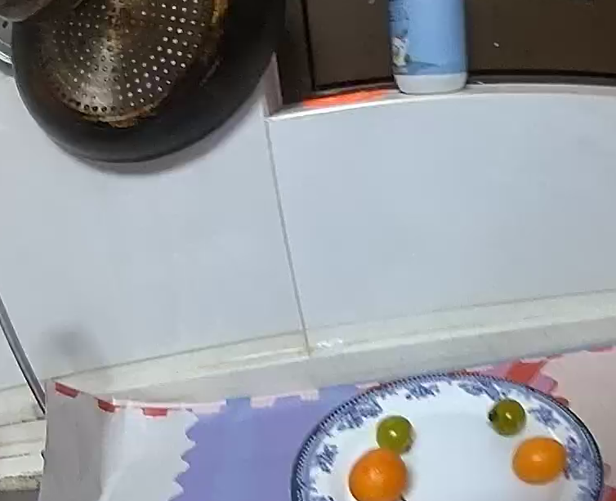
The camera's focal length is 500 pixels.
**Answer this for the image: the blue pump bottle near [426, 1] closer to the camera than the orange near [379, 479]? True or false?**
false

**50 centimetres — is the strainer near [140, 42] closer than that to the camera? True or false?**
true

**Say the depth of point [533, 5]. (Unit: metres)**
0.394 metres

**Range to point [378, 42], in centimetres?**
41.7 centimetres

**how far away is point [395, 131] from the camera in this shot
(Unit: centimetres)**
37.7 centimetres

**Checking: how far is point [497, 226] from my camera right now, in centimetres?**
39.5 centimetres

